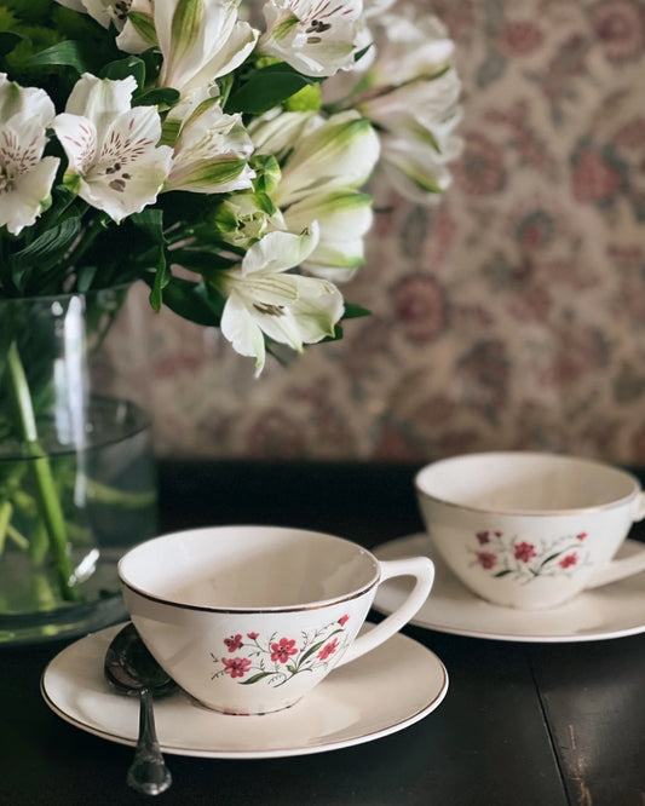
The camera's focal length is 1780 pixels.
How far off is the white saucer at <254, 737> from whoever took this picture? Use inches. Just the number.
26.0
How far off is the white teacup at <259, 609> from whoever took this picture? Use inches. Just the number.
25.8
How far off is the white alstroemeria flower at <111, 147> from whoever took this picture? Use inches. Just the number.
24.7
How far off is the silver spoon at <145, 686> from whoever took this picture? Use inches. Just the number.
27.3
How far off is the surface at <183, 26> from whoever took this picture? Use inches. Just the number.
24.8
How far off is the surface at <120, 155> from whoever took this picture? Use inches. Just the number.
24.8
